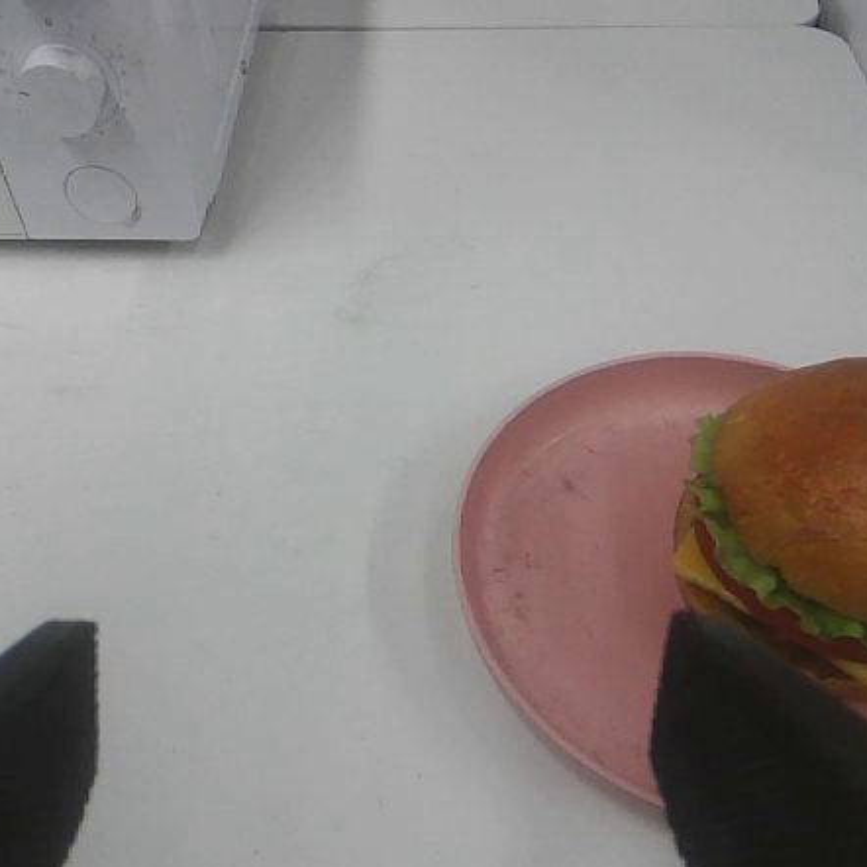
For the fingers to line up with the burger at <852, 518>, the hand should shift 15.1 centimeters right.
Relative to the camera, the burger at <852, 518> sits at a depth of 30.5 centimeters.
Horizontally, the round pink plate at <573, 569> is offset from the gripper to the right.
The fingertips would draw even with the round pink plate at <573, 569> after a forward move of 24.5 centimeters.
